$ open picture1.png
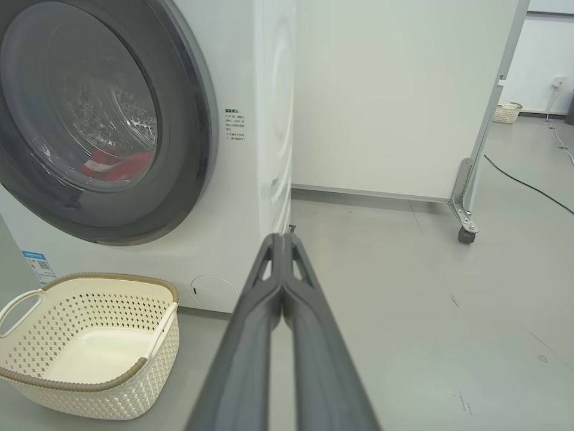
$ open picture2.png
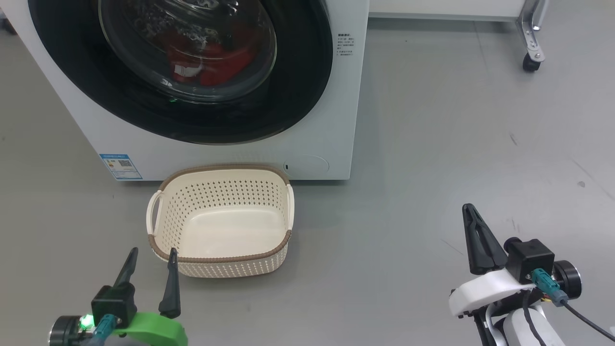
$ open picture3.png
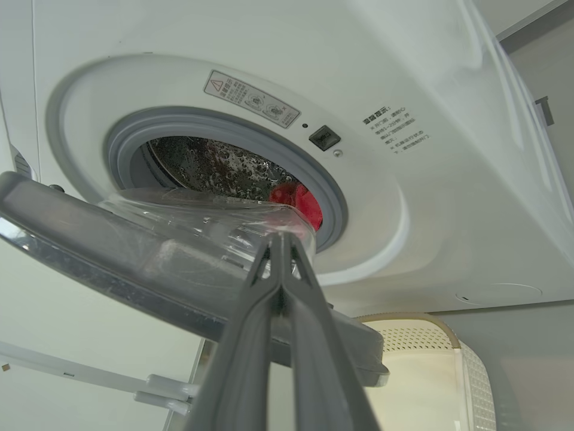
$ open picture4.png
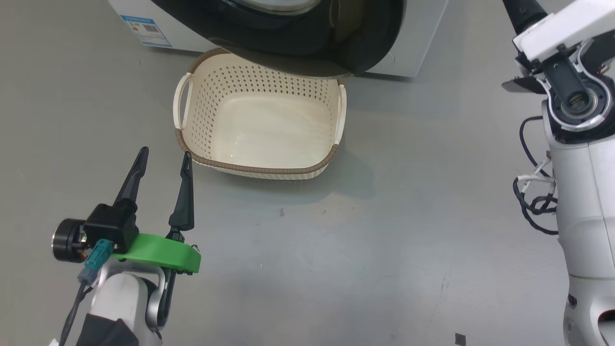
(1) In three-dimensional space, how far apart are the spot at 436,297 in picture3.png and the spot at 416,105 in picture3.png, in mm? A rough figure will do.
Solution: 329 mm
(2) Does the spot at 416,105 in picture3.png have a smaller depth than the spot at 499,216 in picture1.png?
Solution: yes
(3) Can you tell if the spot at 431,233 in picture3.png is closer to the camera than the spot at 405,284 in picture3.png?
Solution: yes
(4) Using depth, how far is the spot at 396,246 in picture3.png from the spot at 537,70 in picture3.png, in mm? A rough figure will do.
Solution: 631 mm
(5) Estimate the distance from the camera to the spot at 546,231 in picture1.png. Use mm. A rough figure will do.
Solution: 978 mm
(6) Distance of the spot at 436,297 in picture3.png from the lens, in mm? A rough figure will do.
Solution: 436 mm
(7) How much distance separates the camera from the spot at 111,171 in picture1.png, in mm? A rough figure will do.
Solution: 548 mm
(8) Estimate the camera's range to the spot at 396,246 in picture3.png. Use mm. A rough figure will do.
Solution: 353 mm
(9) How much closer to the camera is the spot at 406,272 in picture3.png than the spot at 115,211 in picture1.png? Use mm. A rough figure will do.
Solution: 127 mm
